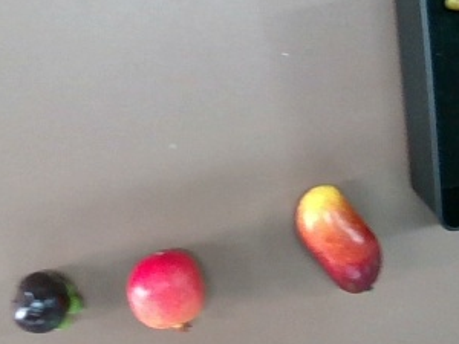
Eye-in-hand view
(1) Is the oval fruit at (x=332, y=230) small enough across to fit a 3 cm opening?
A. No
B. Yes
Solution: A
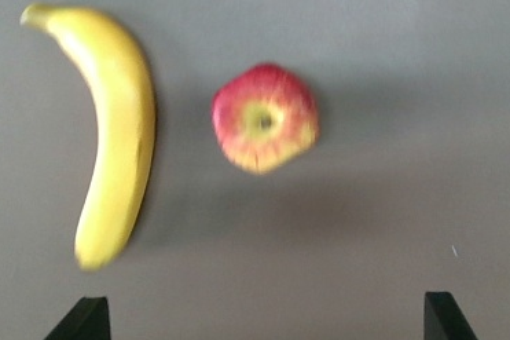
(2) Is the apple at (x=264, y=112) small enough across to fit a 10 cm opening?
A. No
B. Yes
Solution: B
